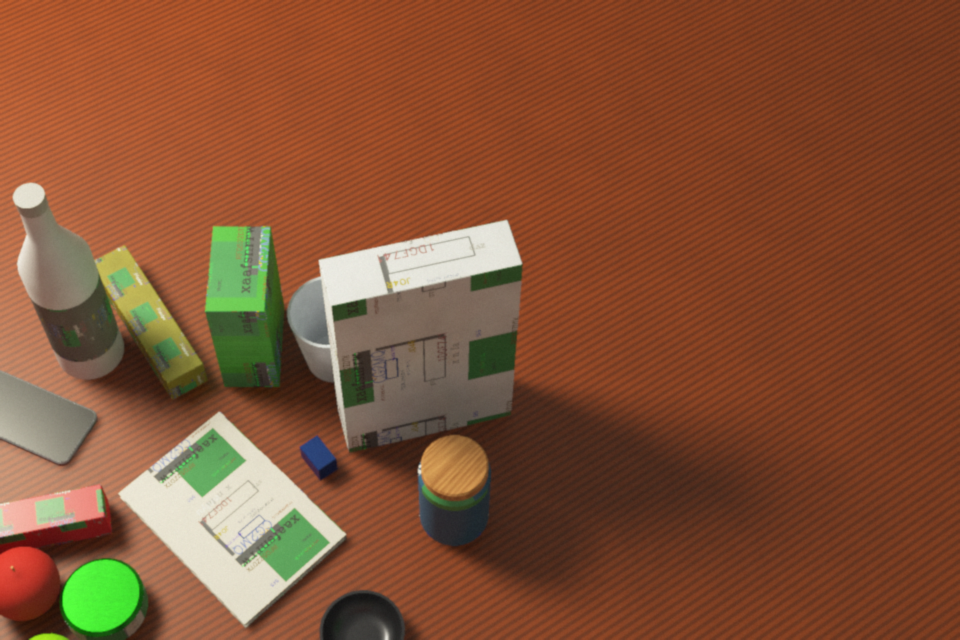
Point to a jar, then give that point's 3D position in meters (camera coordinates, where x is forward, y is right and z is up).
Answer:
(454,490), at (1.513, -0.025, -0.170)

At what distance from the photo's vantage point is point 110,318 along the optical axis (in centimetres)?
166.5

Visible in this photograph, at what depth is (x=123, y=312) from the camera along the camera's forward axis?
1.714 m

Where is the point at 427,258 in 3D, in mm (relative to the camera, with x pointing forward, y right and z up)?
(1439, -50, 58)

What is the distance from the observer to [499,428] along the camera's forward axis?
169.2cm

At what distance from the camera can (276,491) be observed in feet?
5.363

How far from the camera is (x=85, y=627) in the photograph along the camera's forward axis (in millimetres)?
1527

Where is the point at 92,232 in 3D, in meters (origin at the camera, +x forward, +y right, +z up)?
(1.818, -0.465, 0.105)

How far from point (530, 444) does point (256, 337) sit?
12.77 inches

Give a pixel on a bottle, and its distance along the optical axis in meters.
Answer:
(66, 290), 1.560 meters

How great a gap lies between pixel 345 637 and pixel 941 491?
26.27 inches

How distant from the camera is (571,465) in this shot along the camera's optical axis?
65.75 inches

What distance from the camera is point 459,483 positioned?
1.517 m

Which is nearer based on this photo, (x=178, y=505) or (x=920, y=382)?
(x=178, y=505)

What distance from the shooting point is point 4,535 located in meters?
1.566

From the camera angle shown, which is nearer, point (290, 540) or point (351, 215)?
point (290, 540)

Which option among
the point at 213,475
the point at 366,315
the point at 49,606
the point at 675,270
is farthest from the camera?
the point at 675,270

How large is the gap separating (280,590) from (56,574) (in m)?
0.228

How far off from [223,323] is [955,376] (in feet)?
2.723
